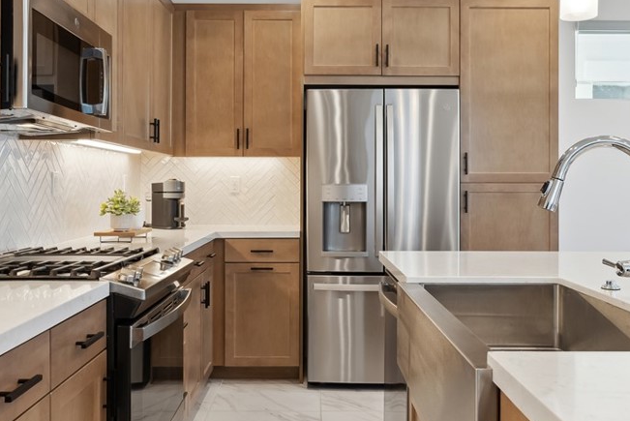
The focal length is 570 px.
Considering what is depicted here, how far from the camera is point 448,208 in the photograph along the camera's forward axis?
3452 millimetres

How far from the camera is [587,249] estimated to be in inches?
162

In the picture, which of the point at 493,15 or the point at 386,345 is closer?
the point at 386,345

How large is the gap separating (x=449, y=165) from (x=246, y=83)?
1434 mm

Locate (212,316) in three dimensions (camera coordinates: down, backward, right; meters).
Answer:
(0.65, -3.53, -0.63)

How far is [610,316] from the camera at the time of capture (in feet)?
4.71

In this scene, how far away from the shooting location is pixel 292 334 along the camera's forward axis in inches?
142

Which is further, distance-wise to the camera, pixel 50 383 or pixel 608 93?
pixel 608 93

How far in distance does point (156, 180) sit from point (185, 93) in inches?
27.1

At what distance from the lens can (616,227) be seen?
413 centimetres

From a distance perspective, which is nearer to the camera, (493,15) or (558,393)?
(558,393)

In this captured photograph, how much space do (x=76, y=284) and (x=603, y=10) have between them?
4059mm

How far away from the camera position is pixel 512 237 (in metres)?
3.57

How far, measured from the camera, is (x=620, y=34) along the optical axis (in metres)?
4.17

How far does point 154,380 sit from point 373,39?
241cm

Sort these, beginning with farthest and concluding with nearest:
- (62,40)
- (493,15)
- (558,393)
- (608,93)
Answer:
(608,93)
(493,15)
(62,40)
(558,393)

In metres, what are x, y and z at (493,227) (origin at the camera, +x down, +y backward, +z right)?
(0.10, -3.57, 1.09)

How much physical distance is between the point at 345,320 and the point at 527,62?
1.94 m

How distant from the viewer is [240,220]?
412 centimetres

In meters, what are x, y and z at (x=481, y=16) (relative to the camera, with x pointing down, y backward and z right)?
(-1.20, -3.52, 1.02)

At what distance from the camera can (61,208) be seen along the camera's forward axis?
280 cm

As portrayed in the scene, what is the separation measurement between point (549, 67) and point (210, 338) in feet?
8.71

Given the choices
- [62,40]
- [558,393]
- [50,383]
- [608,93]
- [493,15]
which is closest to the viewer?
[558,393]
